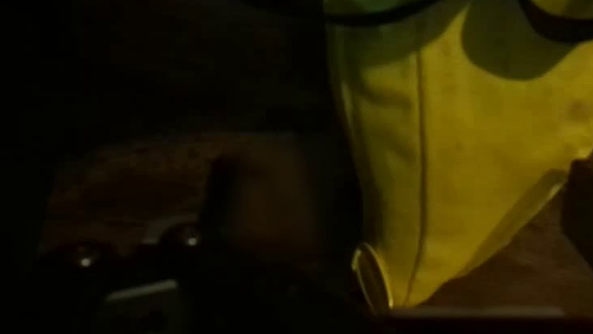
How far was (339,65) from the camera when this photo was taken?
16.5 cm

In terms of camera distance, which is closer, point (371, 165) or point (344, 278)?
point (371, 165)

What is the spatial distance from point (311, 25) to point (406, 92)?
0.156 ft

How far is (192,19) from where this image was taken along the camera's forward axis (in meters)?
0.18

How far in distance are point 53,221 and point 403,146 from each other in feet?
0.41

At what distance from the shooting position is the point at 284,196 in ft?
0.69

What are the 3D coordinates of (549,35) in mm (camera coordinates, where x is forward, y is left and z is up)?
(143, -61, 32)

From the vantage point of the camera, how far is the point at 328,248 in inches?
8.70

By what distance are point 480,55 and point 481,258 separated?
0.207ft

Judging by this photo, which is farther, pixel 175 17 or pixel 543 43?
pixel 175 17

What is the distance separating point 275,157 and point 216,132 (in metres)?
0.02

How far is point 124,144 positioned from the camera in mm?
199

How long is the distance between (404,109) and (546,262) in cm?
11.3

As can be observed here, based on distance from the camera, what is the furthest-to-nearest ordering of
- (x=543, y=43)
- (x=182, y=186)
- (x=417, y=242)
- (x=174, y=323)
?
(x=182, y=186) > (x=417, y=242) > (x=543, y=43) > (x=174, y=323)

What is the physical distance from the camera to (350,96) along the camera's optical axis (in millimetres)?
166

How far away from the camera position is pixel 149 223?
21.0cm

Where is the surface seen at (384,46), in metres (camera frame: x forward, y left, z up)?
(0.155, -0.023, 0.032)

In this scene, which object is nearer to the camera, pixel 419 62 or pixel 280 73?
pixel 419 62

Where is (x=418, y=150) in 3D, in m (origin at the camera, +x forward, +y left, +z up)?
(0.161, -0.033, 0.004)

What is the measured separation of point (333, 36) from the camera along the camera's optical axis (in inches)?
6.42

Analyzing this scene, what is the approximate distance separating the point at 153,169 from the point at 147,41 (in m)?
0.04

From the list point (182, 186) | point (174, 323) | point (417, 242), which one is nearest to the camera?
point (174, 323)

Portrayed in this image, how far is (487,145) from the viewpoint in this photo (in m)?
0.16
